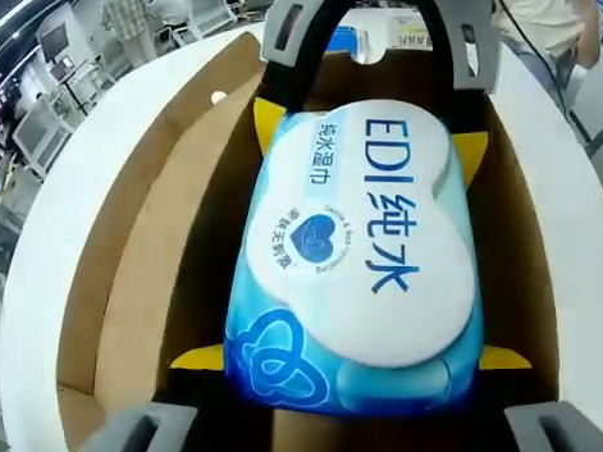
Distance of the point at column 407, row 228 from the lens? No need to be exact. Tell me briefly.
3 inches or so.
Is the point at column 384, row 416 located more distant from the camera compared to the point at column 319, row 195?
no
What is the depth value of the point at column 304, row 389? No need to be exact. Tell me briefly.
Roughly 3 inches from the viewpoint.
Work out how far the point at column 307, row 173 is from the camera's viewpoint. No need to be exact. Tell me briefly.
Roughly 4 inches from the viewpoint.
Tell which is farther away: the point at column 506, row 342 or the point at column 242, row 17. Tell me briefly.
That's the point at column 242, row 17.
